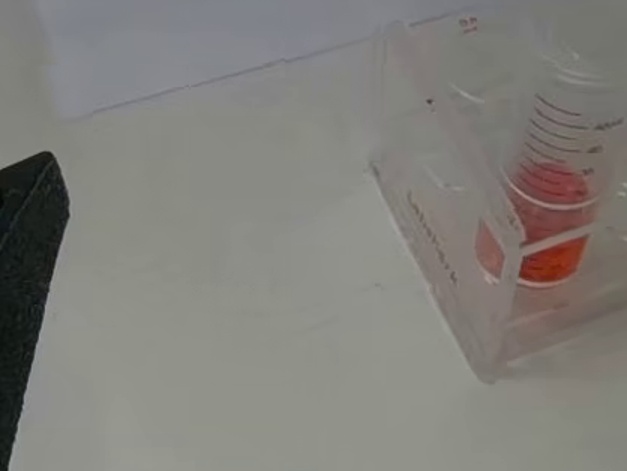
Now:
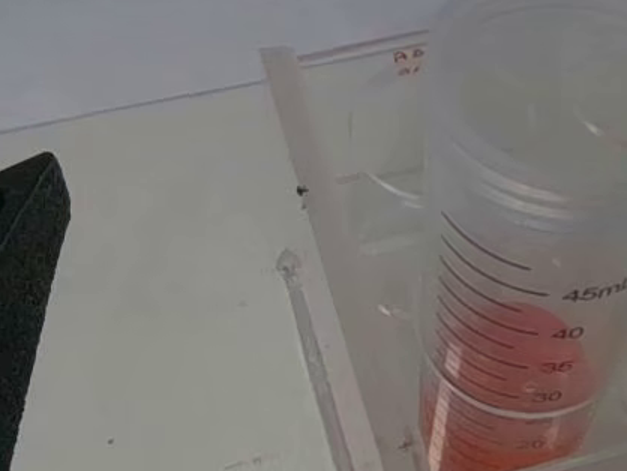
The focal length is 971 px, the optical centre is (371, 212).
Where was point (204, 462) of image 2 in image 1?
[344, 291]
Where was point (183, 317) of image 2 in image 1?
[311, 205]
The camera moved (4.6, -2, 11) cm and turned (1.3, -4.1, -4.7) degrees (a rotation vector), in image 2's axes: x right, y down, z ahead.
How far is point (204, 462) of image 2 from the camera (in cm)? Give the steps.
Match in image 1: (344, 291)
Lens distortion: small
Without the rotation = (344, 291) rotated by (-1.3, 4.1, 4.7) degrees = (406, 314)
Disparity in x = 406 - 204 = 202 px
Pixels from centre = 406 - 371 = 35 px
Depth = (focal length * move right - pixels from centre * move ahead) / disparity = (971 * 4.6 - 35 * 11) / 202 = (4466.6 - 385) / 202 = 4081.6 / 202 = 20.2 cm
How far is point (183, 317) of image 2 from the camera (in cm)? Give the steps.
Match in image 1: (311, 205)
Lens distortion: small
Without the rotation = (311, 205) rotated by (-1.3, 4.1, 4.7) degrees = (380, 225)
Disparity in x = 380 - 183 = 197 px
Pixels from centre = 380 - 371 = 9 px
Depth = (focal length * move right - pixels from centre * move ahead) / disparity = (971 * 4.6 - 9 * 11) / 197 = (4466.6 - 99) / 197 = 4367.6 / 197 = 22.2 cm
